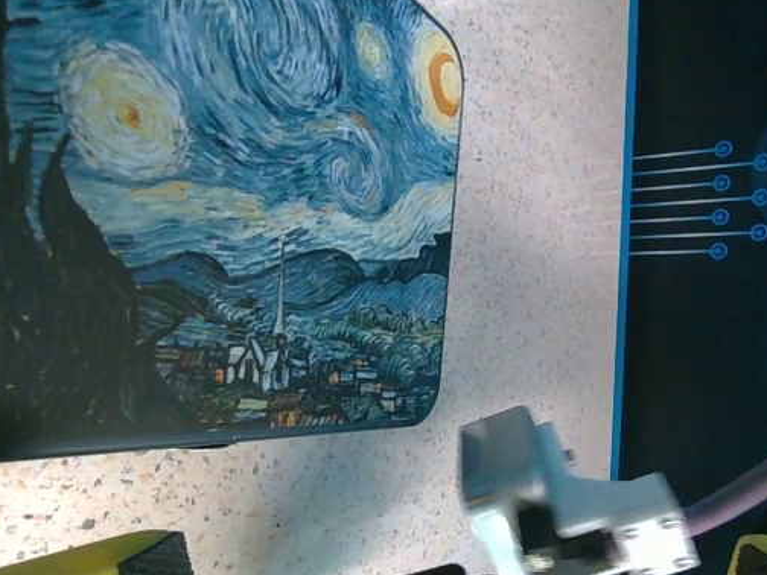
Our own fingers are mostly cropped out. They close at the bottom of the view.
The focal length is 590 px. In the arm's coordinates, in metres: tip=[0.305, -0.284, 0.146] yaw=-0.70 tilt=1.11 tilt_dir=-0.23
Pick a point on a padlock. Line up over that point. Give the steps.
Padlock: pixel (516, 457)
Where the gripper would land: (29, 458)
Offset right in the picture ~ 0.071 m
Offset up in the picture ~ 0.000 m
Picture right, in the arm's axes = (cos(yaw), sin(yaw)) = (cos(-0.70), sin(-0.70)) = (0.765, -0.644)
Picture up, in the arm's axes = (-sin(yaw), cos(yaw)) = (0.644, 0.765)
Move = offset right * picture right + offset up * picture up = 0.071 * (0.765, -0.644) + 0.000 * (0.644, 0.765) = (0.054, -0.046) m
New position = tip + move = (0.305, -0.284) + (0.054, -0.046) = (0.359, -0.330) m
Length of the move = sqrt(0.054**2 + (-0.046)**2) = 0.071 m
Already lined up (within 0.02 m)? 0.071 >= 0.02, so no
